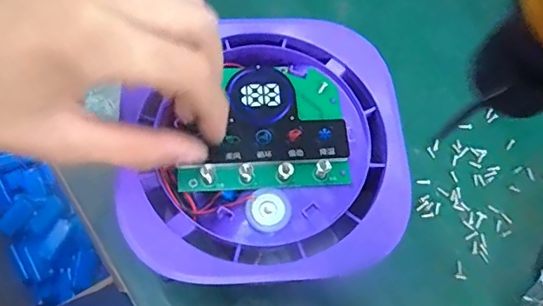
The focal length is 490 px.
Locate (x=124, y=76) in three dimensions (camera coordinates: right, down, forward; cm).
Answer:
(-5.2, -2.7, 17.3)

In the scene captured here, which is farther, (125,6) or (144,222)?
(144,222)

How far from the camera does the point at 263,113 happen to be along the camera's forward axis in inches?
9.74

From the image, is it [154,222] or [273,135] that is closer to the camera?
[154,222]

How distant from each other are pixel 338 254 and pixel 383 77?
97mm

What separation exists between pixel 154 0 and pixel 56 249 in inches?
28.93

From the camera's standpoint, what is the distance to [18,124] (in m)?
0.17

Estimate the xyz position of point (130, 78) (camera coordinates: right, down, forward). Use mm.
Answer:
(-50, -26, 175)

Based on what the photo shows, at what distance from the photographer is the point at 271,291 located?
1.044 feet

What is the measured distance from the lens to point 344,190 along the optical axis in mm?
238

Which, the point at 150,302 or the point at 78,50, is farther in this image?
the point at 150,302

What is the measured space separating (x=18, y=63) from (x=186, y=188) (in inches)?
3.81

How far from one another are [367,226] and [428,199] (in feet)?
0.40

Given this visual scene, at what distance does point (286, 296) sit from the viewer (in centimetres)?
31.7

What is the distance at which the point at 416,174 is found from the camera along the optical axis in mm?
345

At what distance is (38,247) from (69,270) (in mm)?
62

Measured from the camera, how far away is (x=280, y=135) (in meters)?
0.24

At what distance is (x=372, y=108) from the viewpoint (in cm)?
25.8

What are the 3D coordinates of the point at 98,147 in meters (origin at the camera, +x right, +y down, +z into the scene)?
(-0.068, -0.002, 0.195)

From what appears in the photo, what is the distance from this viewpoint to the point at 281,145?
0.788ft

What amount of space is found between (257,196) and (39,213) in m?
0.72

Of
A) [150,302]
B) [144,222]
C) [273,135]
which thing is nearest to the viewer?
[144,222]

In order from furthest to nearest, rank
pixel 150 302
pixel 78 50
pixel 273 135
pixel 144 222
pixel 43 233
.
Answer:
pixel 43 233, pixel 150 302, pixel 273 135, pixel 144 222, pixel 78 50
